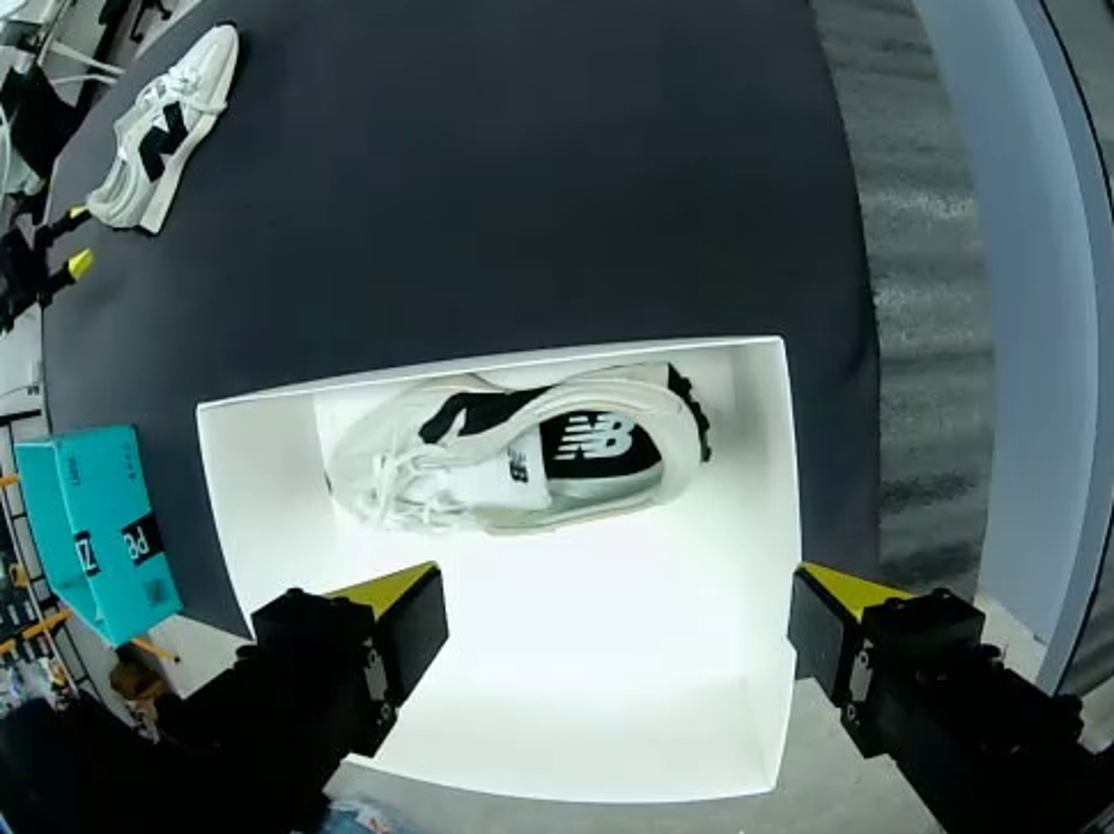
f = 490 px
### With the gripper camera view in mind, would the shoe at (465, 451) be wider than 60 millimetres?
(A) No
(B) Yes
(B) Yes

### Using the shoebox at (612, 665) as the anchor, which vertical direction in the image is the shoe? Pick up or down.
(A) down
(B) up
(B) up

